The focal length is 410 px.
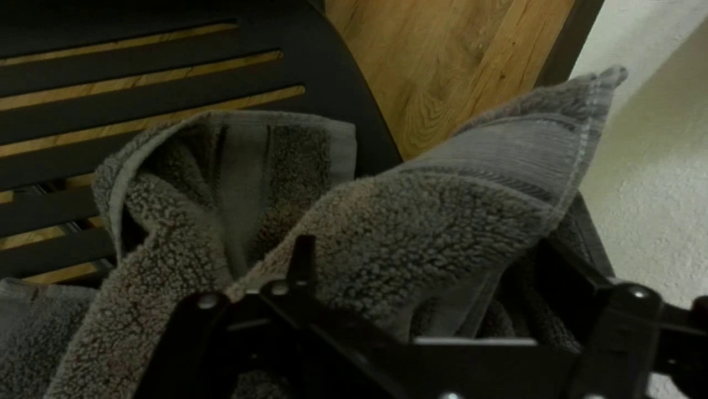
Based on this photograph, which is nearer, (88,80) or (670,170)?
(88,80)

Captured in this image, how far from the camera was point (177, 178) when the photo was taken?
21.6cm

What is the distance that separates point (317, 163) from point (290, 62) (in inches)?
2.82

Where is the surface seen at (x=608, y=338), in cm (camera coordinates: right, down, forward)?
(5.6, 3.0, 8.9)

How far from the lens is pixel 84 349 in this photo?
0.549ft

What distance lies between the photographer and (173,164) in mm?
216

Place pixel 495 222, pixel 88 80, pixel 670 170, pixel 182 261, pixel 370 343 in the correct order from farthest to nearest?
pixel 670 170
pixel 88 80
pixel 182 261
pixel 495 222
pixel 370 343

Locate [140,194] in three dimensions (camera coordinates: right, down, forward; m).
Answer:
(-0.101, -0.003, 0.193)

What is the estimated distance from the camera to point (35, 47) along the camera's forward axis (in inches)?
9.35

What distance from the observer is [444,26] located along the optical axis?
34.51 inches

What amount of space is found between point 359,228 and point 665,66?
1.961 ft

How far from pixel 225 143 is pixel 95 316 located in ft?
0.36

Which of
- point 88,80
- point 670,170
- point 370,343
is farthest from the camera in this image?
point 670,170

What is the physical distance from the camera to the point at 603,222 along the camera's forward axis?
0.52 metres

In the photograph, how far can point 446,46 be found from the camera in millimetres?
872

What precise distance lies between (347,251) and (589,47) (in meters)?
0.81

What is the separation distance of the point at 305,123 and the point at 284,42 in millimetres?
62

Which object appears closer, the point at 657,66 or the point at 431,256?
the point at 431,256

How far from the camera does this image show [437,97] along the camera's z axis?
857 millimetres

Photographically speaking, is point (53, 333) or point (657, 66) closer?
point (53, 333)

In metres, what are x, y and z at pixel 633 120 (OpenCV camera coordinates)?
(0.379, -0.110, 0.551)

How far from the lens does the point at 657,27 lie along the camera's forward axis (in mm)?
593

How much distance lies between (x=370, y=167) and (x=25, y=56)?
0.21 meters
